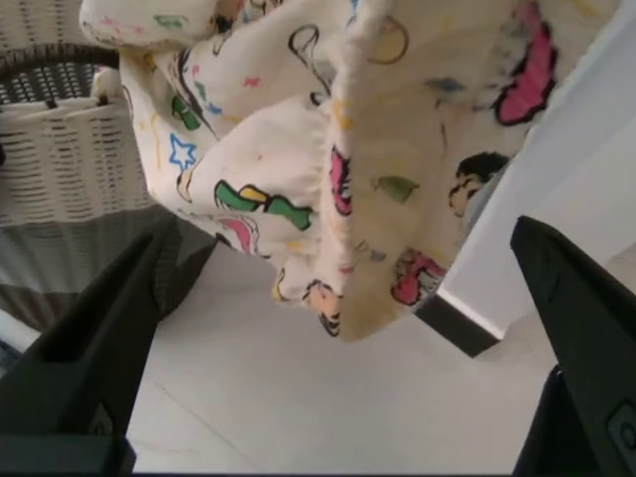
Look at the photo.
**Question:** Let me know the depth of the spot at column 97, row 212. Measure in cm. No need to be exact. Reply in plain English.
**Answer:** The estimated depth of the spot at column 97, row 212 from the camera is 45 cm.

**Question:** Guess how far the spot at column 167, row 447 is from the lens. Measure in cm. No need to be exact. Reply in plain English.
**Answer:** From the viewpoint of this photo, the spot at column 167, row 447 is 63 cm away.

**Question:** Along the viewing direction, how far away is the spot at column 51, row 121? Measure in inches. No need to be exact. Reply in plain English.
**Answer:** The camera sees the spot at column 51, row 121 at a depth of 14 in.

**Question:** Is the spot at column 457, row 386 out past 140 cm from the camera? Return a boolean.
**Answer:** false

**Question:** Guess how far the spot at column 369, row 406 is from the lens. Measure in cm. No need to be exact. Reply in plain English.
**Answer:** From where the picture was taken, the spot at column 369, row 406 is about 76 cm away.

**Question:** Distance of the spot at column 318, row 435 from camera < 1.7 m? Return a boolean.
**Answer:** true

